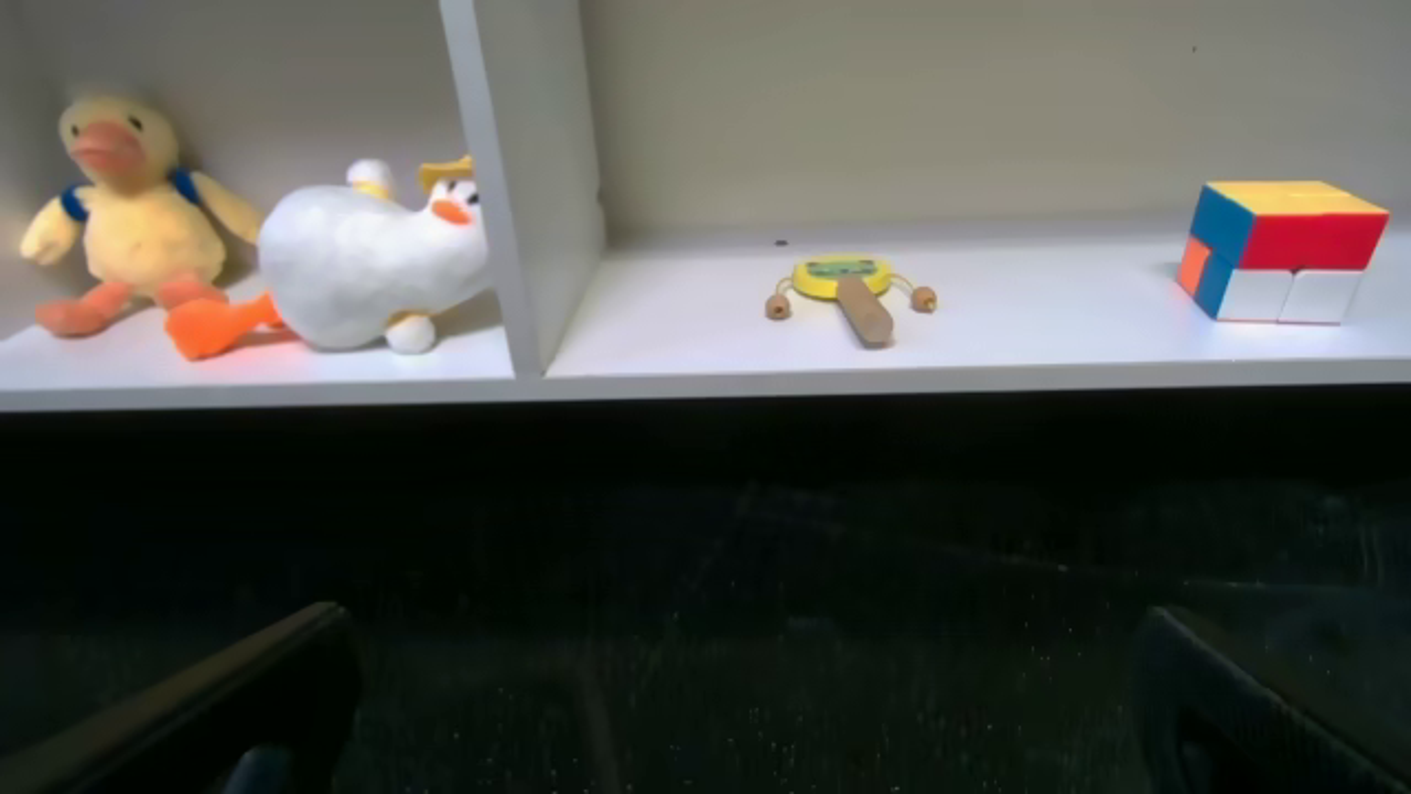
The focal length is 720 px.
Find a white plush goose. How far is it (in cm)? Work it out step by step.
Position in the image: (362, 261)
Edge pixels: (323, 185), (330, 346)
Apparent size = sqrt((330 - 323)^2 + (346 - 185)^2) = 161 px
True size: about 7.3 cm
Depth = focal length * true size / apparent size = 720 * 7.3 / 161 = 32.6 cm
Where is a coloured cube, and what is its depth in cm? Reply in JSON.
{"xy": [1284, 250], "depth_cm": 30.9}
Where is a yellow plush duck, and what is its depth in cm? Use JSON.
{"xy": [122, 204], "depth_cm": 38.8}
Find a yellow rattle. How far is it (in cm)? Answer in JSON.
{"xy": [849, 287], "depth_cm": 35.4}
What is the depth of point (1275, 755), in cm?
6.4
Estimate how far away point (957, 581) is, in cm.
31.7
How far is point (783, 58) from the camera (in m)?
0.427
